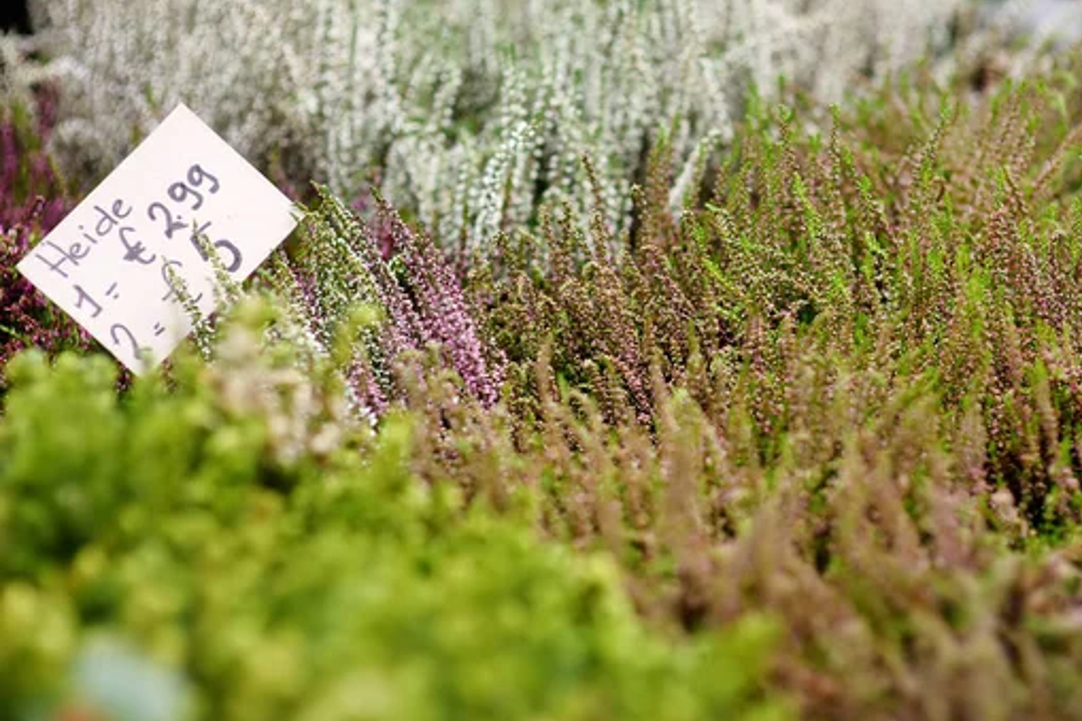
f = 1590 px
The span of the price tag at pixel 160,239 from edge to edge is 3.9 inches.
